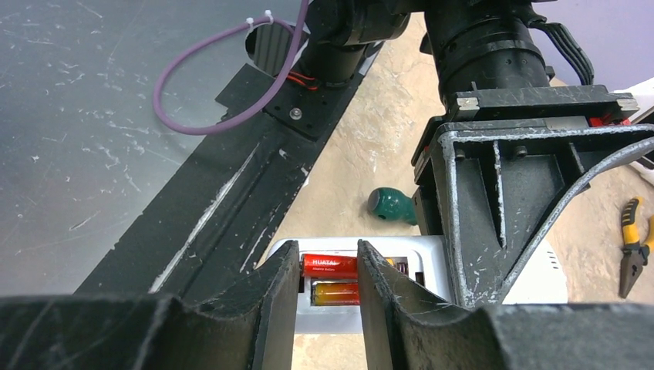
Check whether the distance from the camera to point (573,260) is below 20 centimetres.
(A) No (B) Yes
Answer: A
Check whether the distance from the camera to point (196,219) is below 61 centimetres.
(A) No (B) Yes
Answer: B
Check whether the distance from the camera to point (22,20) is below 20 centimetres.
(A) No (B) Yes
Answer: A
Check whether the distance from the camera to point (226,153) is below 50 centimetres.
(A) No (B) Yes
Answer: B
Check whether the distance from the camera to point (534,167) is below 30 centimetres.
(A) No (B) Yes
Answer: B
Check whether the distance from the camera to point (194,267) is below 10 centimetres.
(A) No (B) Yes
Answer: A
